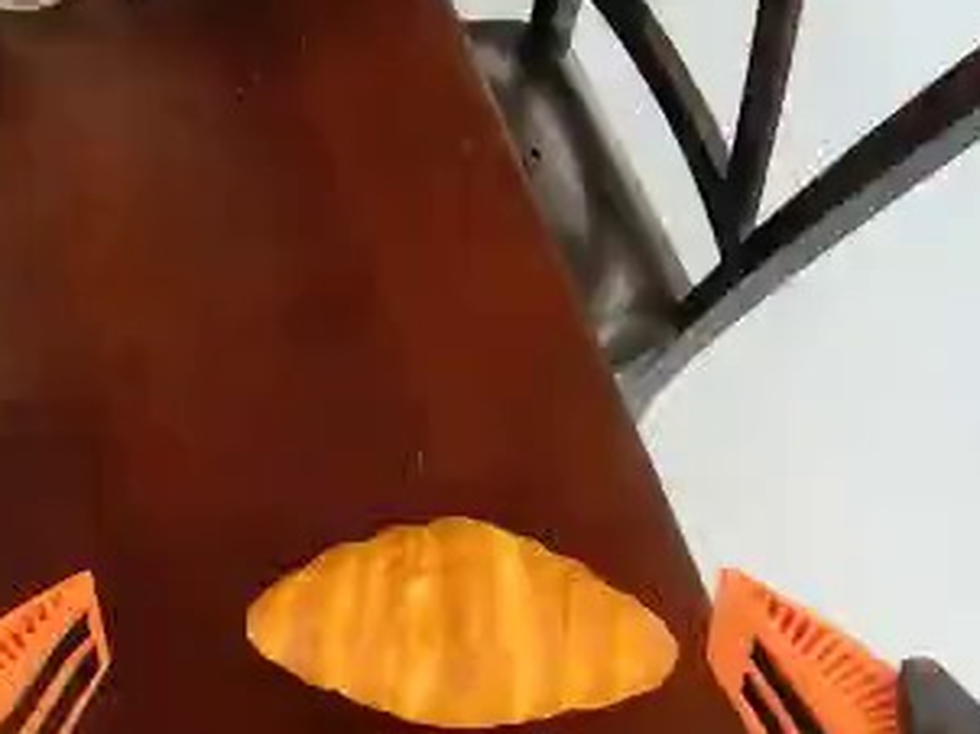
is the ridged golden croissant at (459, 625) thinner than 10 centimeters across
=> yes
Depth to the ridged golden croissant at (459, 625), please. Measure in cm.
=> Maybe 24.1 centimeters.
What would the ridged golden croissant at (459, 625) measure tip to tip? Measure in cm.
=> Best guess, 12.0 centimeters.
